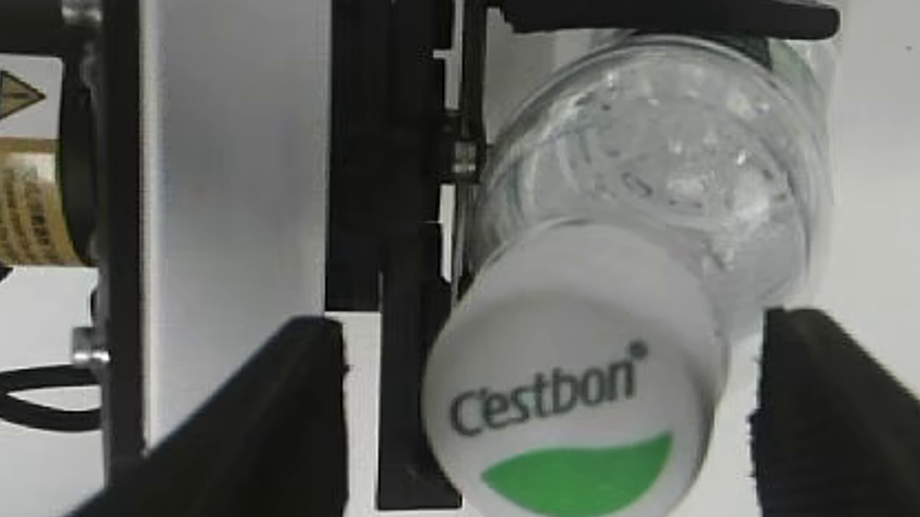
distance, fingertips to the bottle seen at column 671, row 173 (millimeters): 51
